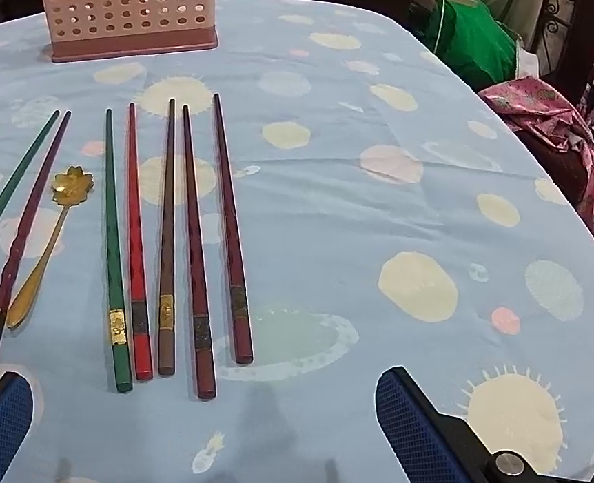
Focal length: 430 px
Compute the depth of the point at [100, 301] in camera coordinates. 19.1 centimeters
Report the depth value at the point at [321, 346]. 19.4 centimeters
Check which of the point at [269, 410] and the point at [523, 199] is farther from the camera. the point at [523, 199]
